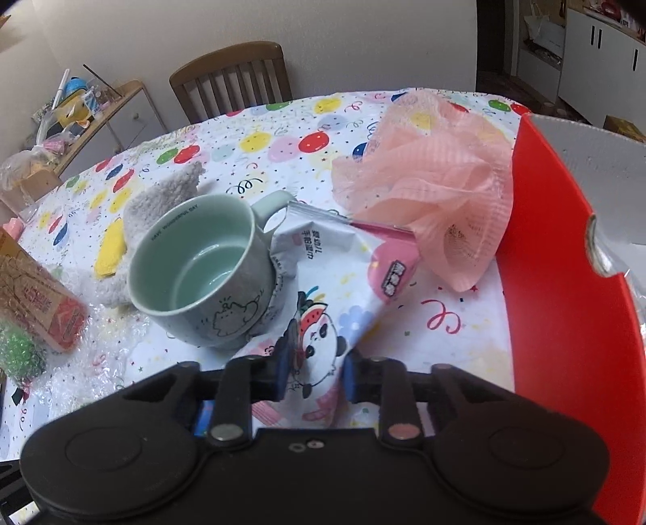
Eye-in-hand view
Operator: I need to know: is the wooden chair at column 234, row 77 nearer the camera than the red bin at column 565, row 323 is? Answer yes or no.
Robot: No
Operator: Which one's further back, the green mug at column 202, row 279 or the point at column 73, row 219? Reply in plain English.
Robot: My answer is the point at column 73, row 219.
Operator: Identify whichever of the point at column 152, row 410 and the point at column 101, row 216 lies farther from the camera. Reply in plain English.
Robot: Farther: the point at column 101, row 216
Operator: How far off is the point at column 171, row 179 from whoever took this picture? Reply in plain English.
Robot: 266 mm.
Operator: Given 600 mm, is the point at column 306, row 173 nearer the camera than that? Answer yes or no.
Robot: Yes
